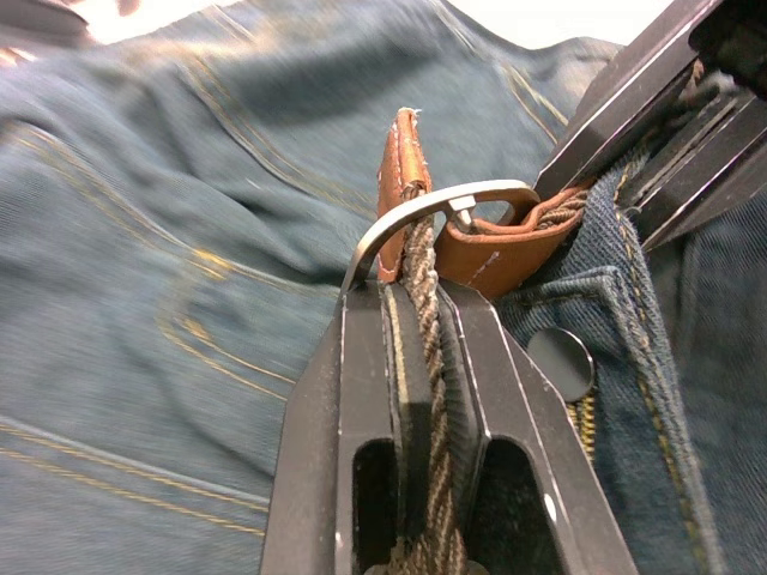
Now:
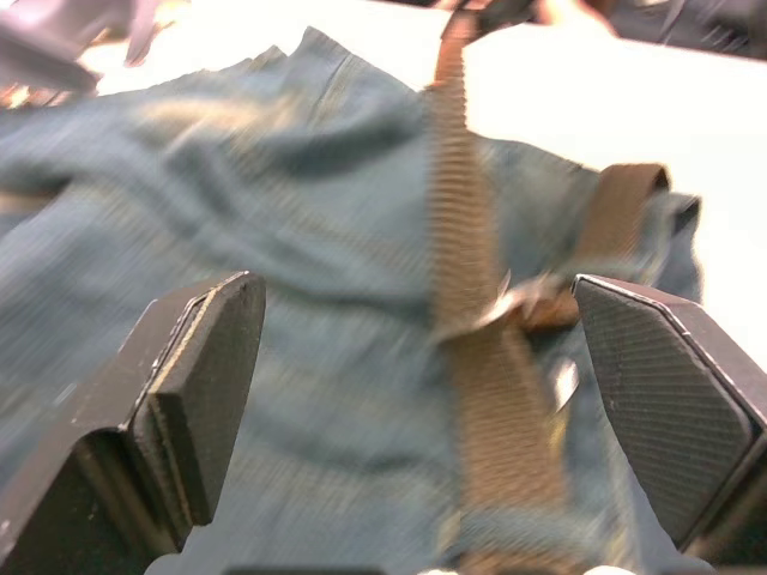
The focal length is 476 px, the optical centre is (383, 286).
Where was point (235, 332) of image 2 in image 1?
on the gripper
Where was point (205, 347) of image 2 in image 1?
on the gripper
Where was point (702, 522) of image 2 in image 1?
on the gripper
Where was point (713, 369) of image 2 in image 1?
on the gripper
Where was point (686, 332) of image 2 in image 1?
on the gripper
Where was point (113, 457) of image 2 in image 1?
on the gripper
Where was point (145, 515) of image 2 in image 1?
on the gripper
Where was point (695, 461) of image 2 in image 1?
on the gripper
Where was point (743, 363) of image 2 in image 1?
on the gripper
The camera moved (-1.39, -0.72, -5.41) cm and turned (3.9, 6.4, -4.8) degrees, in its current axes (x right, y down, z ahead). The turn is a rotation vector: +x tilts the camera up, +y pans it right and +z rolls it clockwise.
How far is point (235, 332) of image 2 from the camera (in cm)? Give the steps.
In image 1: it moves with the camera, so can't triangulate
Depth ≈ 7.1 cm
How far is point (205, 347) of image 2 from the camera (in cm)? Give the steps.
In image 1: it moves with the camera, so can't triangulate
Depth ≈ 5.8 cm
